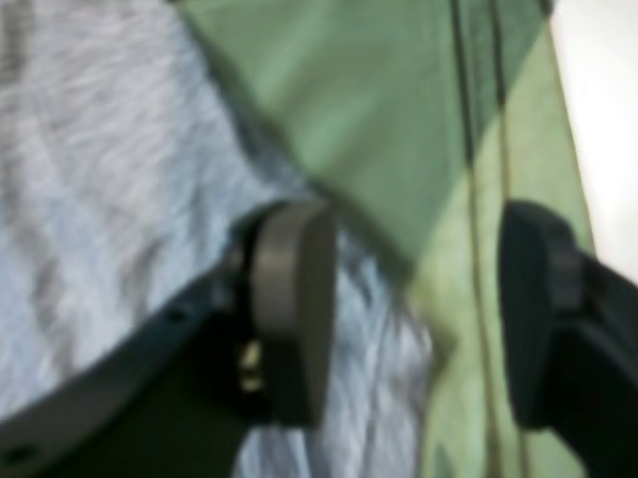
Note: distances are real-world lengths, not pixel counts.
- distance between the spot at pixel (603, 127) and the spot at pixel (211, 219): 16 centimeters.
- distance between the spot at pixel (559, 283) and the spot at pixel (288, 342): 4 centimeters.
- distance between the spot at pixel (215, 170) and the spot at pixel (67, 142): 8 centimeters.
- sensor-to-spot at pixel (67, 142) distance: 27 centimeters.
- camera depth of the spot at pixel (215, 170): 24 centimeters.
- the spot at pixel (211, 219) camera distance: 24 centimeters.
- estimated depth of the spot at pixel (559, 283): 8 centimeters.
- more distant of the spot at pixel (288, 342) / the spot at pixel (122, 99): The spot at pixel (122, 99).
